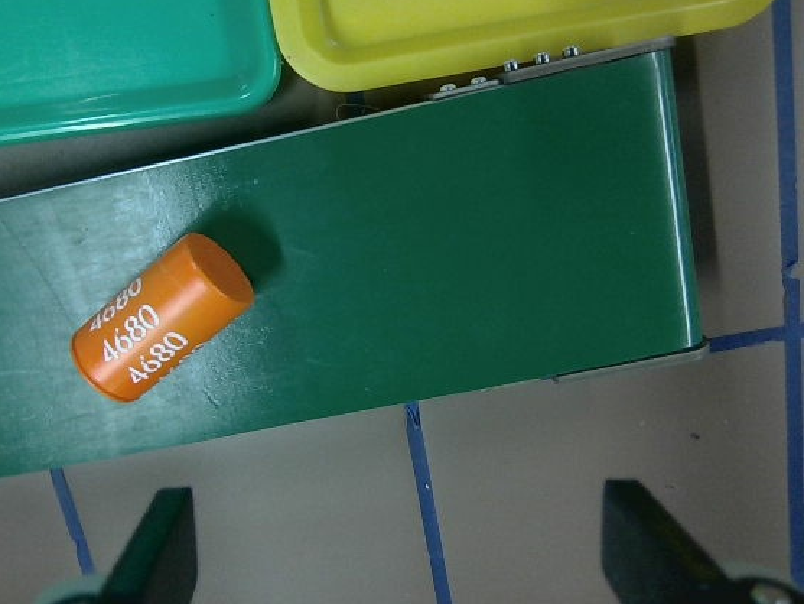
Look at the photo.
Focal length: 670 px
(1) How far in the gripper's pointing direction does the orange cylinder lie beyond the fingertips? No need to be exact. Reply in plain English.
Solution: I'd say 151 mm.
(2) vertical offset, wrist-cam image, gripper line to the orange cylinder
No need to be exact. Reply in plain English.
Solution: Looks like 26 mm up.
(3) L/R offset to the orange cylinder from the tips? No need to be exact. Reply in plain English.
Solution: Best guess: 81 mm left.
